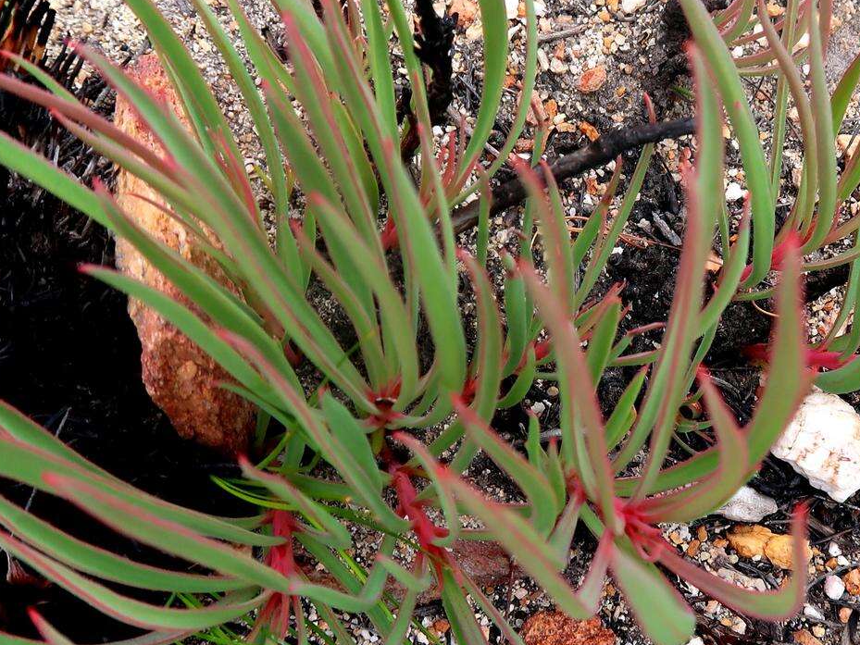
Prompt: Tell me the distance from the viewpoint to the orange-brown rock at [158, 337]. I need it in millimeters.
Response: 289

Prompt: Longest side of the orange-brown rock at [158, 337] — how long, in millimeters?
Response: 89

